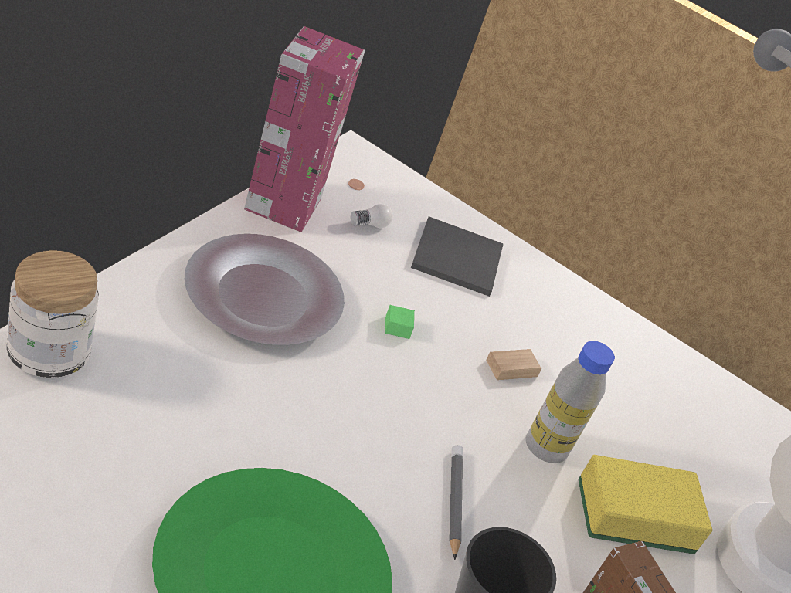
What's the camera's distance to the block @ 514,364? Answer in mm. 1149
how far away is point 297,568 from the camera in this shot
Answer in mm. 910
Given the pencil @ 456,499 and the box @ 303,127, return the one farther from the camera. box
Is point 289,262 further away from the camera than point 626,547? Yep.
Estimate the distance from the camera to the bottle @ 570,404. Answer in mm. 1031
